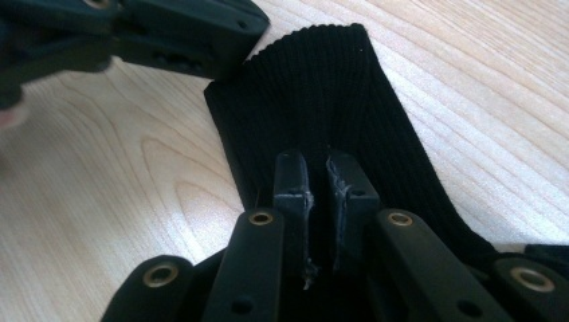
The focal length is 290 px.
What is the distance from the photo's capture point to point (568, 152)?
0.107 m

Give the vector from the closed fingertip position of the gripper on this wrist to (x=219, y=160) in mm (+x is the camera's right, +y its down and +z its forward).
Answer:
(-36, -7, 13)

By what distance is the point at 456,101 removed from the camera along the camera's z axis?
0.386 ft

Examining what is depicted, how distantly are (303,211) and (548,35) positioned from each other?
5.09 inches

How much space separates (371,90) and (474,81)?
0.051 meters

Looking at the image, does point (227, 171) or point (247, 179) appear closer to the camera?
point (247, 179)

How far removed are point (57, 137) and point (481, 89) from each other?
19.2 centimetres

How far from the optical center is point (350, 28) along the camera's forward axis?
0.112 m

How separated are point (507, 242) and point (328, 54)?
0.305ft

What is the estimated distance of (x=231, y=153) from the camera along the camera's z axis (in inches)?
4.05

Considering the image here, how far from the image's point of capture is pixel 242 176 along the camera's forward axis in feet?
0.323

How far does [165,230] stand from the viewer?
0.120 m

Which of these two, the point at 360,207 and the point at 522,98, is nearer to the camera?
the point at 360,207

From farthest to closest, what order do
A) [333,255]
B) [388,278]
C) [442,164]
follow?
[442,164]
[333,255]
[388,278]

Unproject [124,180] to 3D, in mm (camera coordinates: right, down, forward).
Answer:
(-71, 9, 129)

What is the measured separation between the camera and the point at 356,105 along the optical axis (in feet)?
0.328

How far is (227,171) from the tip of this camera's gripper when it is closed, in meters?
0.034

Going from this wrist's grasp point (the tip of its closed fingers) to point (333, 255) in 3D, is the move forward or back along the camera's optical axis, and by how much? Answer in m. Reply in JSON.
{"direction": "back", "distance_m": 0.029}

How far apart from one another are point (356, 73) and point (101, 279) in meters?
0.129

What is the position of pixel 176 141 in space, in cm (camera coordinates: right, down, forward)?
(-4.8, -0.9, 13.0)

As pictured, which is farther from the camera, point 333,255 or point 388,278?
point 333,255

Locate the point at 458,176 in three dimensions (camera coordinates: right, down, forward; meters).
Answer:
(0.066, 0.006, 0.110)

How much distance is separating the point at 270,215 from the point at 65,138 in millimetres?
124

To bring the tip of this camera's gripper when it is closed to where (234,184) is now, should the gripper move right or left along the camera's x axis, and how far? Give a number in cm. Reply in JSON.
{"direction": "left", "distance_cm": 2.9}

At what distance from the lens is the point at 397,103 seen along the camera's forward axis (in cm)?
10.2

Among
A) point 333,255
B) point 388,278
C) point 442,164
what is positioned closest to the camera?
point 388,278

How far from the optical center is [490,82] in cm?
11.8
